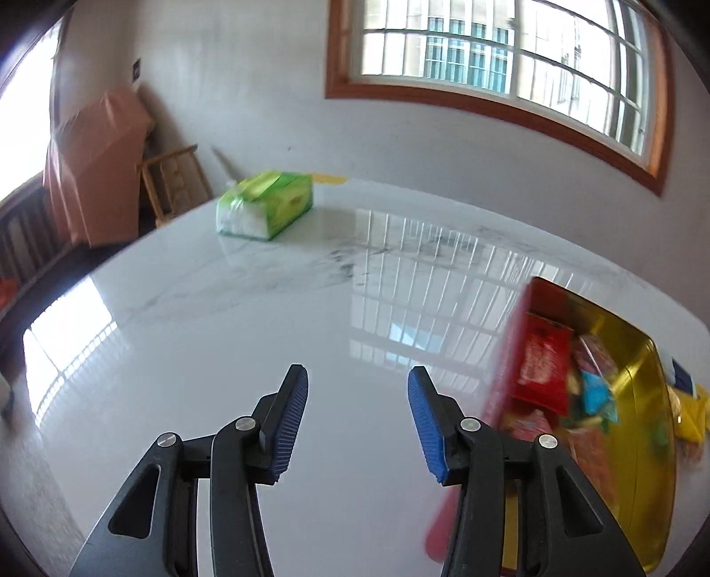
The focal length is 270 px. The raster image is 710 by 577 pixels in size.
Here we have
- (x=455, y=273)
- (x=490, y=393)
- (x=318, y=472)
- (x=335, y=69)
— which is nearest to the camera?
(x=318, y=472)

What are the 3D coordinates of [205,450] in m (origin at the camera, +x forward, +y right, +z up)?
(0.065, -0.046, -0.046)

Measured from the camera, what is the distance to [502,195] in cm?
89.5

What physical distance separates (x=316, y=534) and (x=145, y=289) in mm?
302

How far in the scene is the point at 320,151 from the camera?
1.08 metres

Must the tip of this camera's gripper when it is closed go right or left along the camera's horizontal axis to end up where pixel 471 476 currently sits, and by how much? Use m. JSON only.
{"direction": "right", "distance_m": 0.029}

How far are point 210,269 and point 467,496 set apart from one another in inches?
12.60

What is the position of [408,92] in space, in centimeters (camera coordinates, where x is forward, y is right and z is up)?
(79.9, 19.7, 78.8)

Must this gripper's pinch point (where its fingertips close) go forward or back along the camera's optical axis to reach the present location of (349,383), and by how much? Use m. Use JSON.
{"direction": "forward", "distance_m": 0.055}

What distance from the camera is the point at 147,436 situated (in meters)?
0.13

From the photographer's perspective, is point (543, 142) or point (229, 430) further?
point (543, 142)

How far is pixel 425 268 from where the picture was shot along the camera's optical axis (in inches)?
11.88

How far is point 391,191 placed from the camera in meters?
0.51

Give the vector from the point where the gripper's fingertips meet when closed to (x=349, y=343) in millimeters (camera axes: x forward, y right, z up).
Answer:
(83, -4, 1)

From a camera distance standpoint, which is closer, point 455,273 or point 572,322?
point 572,322

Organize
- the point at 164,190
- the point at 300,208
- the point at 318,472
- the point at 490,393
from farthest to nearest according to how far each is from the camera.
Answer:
the point at 164,190
the point at 300,208
the point at 490,393
the point at 318,472

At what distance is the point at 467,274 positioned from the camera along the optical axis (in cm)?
29.9

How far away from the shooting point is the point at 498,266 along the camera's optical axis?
31.9 cm

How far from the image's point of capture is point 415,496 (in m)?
0.12

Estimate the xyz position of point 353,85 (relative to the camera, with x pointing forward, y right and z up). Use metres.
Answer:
(0.849, -0.008, 0.862)

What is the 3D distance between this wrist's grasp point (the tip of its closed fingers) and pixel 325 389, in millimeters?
60

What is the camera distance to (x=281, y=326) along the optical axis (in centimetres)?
22.5

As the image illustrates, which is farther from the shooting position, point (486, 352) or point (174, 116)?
point (174, 116)

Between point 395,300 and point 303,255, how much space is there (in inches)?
4.89

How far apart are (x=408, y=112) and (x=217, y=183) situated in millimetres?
1175

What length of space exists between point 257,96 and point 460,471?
1490 mm

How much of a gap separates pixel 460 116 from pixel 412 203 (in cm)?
65.7
